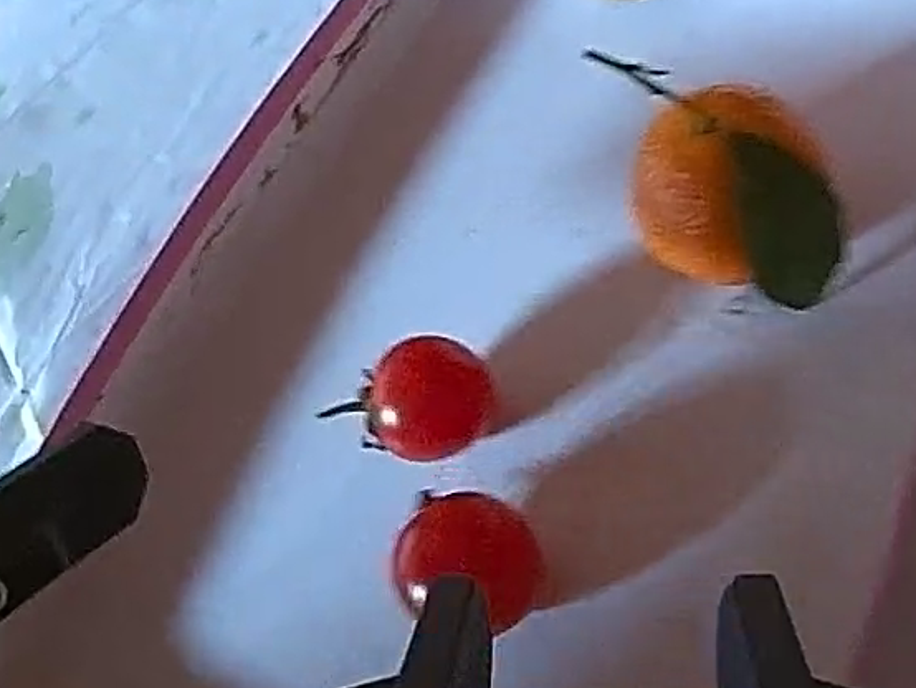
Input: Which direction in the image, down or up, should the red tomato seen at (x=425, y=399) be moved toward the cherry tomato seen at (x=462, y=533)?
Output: down
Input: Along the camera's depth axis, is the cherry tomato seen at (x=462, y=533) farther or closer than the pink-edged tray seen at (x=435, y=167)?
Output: closer
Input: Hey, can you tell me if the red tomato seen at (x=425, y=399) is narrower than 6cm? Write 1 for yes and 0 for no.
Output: 1
